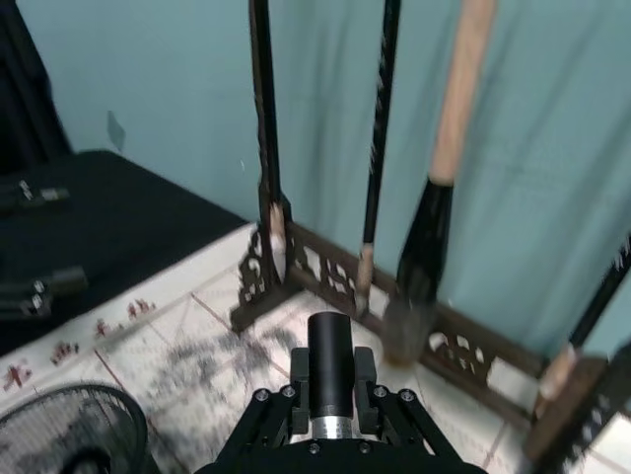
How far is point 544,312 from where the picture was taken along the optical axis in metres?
0.315

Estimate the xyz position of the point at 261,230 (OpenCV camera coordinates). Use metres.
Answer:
(-0.043, -0.006, 0.325)

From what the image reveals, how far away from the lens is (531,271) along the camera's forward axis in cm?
30.7

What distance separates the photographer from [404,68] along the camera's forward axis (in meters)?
0.302

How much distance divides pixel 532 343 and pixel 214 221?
383 mm

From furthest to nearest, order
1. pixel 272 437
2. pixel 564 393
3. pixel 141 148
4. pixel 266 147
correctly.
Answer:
pixel 141 148
pixel 266 147
pixel 564 393
pixel 272 437

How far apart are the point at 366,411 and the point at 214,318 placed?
260 millimetres

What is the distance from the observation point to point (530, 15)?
0.238 metres

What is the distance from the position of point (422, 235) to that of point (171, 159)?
498 mm

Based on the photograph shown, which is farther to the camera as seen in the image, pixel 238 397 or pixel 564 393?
pixel 238 397

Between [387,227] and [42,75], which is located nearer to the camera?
[387,227]

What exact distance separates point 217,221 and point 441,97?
32.4 cm

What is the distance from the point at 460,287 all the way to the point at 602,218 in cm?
12.9

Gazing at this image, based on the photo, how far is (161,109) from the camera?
21.70 inches

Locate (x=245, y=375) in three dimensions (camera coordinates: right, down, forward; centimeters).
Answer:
(-5.7, 11.5, 32.2)

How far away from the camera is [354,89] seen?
33.9cm

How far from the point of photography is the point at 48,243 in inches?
18.82

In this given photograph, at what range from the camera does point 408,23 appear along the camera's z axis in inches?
11.22

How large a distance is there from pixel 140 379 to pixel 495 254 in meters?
0.312

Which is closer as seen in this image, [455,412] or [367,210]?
[367,210]

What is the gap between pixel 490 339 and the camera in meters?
0.223

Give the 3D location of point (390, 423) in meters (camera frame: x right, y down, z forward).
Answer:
(0.026, 0.064, 0.132)

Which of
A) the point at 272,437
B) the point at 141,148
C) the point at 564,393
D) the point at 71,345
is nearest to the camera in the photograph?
the point at 272,437
